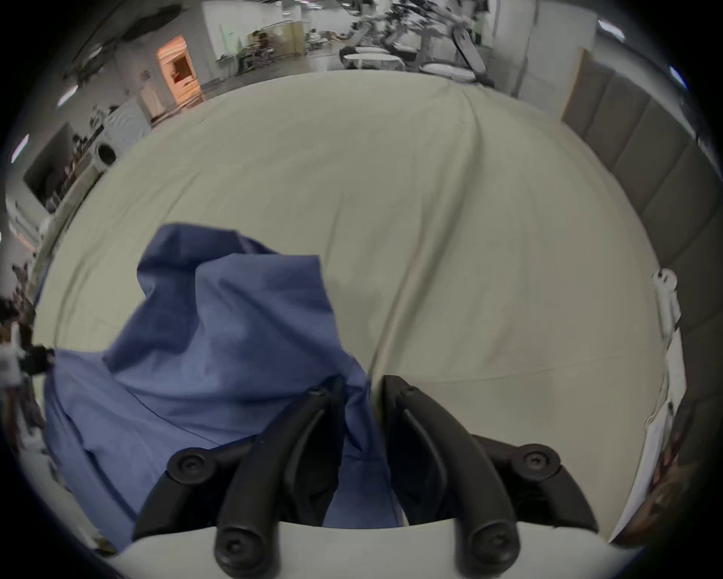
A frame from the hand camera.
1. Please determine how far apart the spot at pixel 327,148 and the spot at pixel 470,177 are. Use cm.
13.9 cm
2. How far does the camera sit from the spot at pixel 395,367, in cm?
10.4 cm
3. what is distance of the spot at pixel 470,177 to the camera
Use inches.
6.4 in
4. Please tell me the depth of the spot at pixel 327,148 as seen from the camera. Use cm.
18.0 cm
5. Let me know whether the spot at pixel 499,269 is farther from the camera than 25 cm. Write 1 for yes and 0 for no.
0
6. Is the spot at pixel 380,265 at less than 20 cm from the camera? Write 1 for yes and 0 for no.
1
